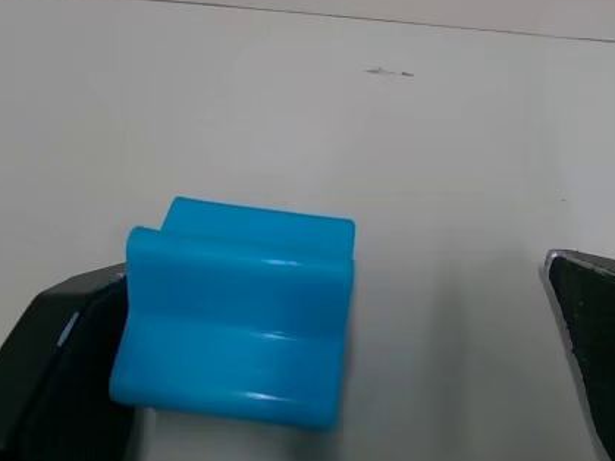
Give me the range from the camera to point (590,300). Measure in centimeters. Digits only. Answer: 8.6
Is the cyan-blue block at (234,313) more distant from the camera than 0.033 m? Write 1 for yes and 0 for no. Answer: 1
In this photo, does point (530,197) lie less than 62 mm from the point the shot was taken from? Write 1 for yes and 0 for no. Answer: 0
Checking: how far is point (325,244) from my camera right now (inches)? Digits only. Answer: 3.2
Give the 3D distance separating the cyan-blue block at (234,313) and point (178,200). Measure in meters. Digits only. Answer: 0.022
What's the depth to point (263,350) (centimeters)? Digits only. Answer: 7.9
